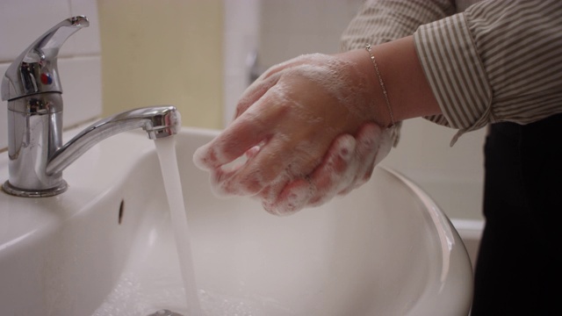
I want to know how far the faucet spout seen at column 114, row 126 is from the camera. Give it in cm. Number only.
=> 42.4
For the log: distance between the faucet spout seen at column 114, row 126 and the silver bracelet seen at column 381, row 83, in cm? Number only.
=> 20.1
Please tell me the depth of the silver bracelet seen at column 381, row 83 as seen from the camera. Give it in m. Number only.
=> 0.396
